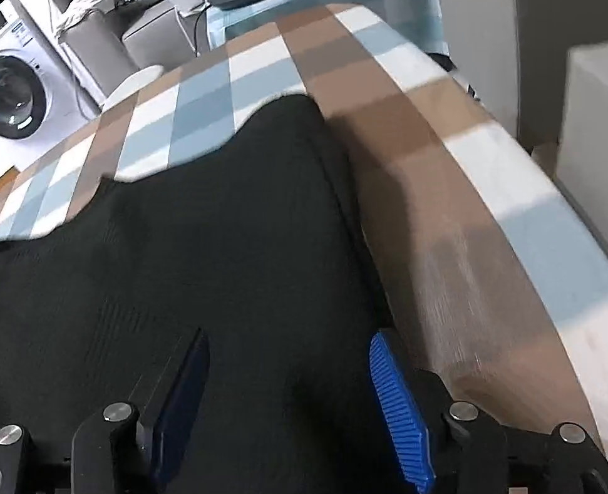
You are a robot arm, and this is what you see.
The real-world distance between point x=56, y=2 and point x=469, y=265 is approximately 214.3 centimetres.
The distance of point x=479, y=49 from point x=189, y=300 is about 69.7 centimetres.
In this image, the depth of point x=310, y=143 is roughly 22.8 centimetres.
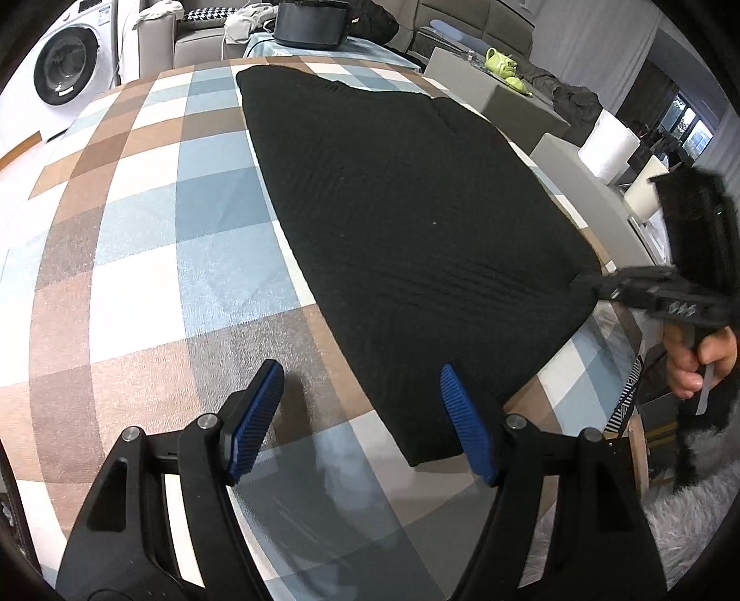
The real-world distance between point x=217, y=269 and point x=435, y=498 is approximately 19.6 centimetres.
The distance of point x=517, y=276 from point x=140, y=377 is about 28.8 centimetres.
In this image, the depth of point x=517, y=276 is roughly 22.2 centimetres.
